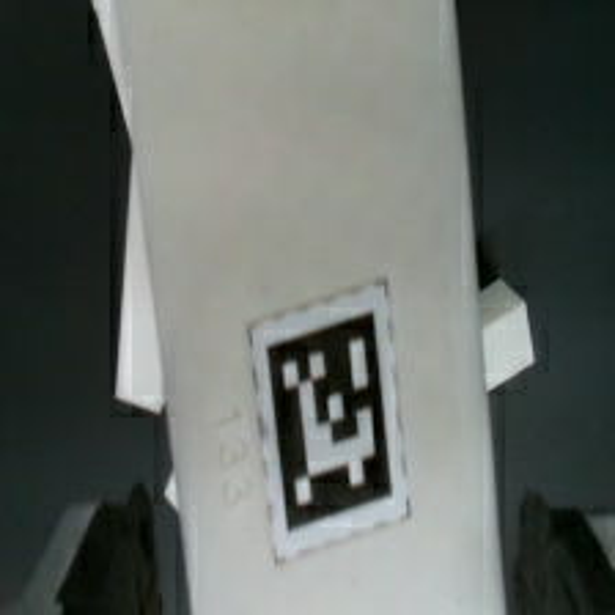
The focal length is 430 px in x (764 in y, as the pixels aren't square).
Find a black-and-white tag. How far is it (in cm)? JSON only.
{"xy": [325, 380], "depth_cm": 8.0}
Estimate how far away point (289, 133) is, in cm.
7.7
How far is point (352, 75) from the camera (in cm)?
7.7
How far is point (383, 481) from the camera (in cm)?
8.1
